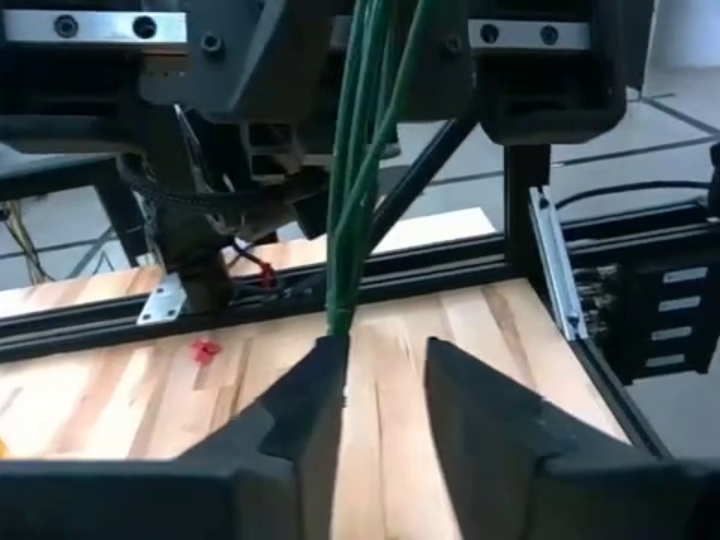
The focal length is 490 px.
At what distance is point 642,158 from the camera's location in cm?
275.7

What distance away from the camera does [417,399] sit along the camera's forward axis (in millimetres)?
421

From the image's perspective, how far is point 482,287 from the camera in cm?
54.1

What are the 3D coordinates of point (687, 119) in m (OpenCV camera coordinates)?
(2.038, -0.939, 3.093)

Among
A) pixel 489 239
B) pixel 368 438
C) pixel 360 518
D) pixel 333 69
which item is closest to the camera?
pixel 333 69

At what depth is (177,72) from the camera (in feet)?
0.444

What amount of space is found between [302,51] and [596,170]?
295.7cm

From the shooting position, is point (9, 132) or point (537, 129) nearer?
point (9, 132)

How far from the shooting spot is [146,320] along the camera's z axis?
1.807 feet

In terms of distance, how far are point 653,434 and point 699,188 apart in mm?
367

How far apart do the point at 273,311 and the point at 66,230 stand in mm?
2984

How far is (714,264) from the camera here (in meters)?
0.537

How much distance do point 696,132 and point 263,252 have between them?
318.8 cm

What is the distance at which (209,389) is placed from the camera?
47.1 centimetres

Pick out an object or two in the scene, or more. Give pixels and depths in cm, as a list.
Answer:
- small red scrap (204, 350): 52.0 cm

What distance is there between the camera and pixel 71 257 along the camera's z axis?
104.05 inches

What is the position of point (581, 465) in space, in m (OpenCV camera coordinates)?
(0.025, 0.022, 0.056)
